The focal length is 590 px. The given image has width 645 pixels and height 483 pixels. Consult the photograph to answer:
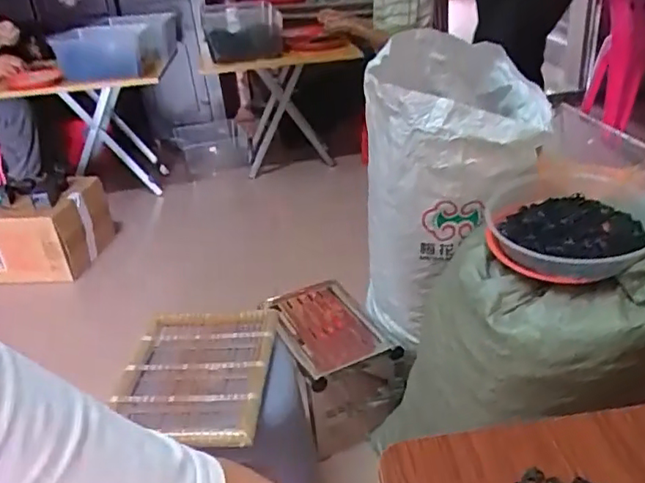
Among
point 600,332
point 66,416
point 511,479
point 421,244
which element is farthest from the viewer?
point 421,244

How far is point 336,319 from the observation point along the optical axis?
129.3 centimetres

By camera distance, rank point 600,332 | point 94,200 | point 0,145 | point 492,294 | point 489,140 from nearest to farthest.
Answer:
1. point 600,332
2. point 492,294
3. point 489,140
4. point 94,200
5. point 0,145

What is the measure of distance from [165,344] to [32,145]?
141.9cm

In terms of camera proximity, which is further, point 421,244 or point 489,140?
point 421,244

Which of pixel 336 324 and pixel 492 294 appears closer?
pixel 492 294

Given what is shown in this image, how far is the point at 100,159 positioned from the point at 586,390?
2.282 m

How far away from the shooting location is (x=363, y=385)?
118.4cm

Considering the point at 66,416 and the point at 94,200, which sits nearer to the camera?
the point at 66,416

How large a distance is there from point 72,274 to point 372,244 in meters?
1.177

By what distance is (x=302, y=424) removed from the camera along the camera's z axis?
1.272 meters

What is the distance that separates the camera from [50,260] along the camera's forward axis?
188.2 centimetres

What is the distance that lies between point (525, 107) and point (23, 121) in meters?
1.787

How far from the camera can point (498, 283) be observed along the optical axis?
2.555 feet

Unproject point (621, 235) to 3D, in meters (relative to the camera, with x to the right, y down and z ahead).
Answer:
(0.425, -0.009, 0.811)

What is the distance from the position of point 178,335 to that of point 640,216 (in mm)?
767

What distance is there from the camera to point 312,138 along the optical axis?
2607 millimetres

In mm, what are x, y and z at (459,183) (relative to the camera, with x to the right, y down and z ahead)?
(226, -96, 953)

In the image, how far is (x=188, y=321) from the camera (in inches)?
42.53

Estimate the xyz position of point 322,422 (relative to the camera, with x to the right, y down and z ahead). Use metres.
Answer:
(0.002, 0.366, 1.187)

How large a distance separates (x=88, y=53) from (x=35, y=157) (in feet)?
1.544

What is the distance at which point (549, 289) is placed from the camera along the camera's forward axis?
0.752m

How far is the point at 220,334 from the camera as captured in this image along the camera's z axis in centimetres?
102.9
